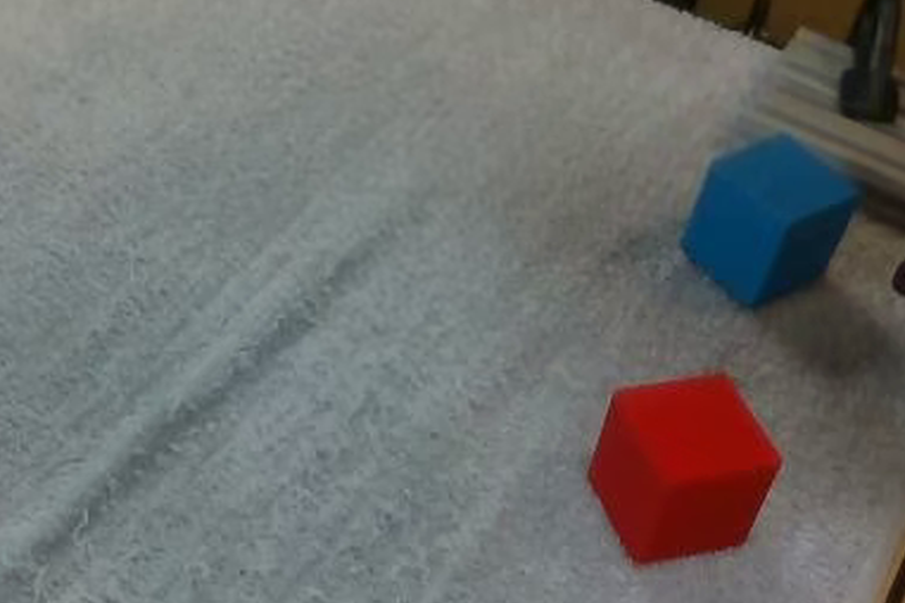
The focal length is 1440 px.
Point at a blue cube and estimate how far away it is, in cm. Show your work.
Location: (770, 219)
Endpoints: (729, 295), (804, 145)
Apparent size = sqrt((804 - 729)^2 + (295 - 145)^2) = 168 px
Real size ≈ 6.3 cm
Distance from the camera = focal length * real size / apparent size = 1440 * 6.3 / 168 = 54.0 cm
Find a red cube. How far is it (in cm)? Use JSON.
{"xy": [685, 461], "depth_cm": 42.8}
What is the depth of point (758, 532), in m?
0.464
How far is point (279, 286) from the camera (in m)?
0.506
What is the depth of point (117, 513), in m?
0.436
